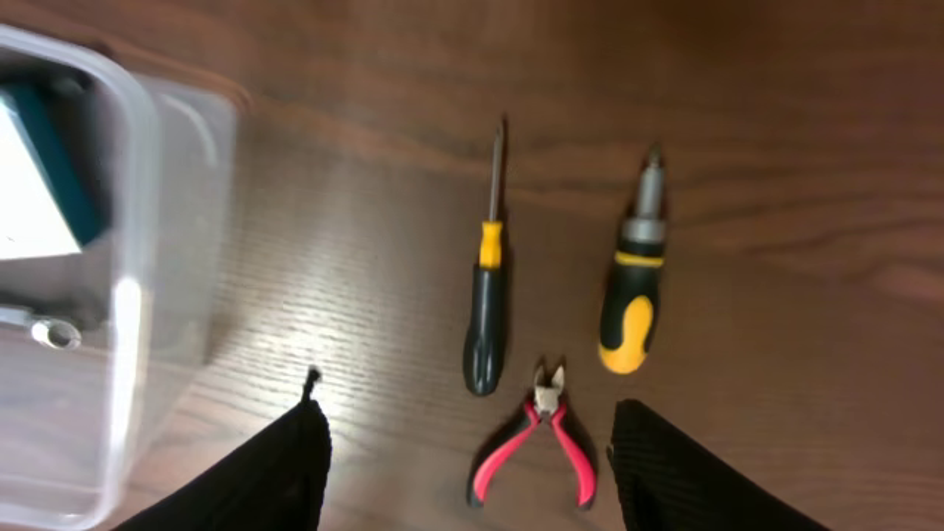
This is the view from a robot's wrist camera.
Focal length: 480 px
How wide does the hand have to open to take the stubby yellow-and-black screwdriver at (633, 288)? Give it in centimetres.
2.4 centimetres
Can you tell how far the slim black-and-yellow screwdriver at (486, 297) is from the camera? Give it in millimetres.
257 millimetres
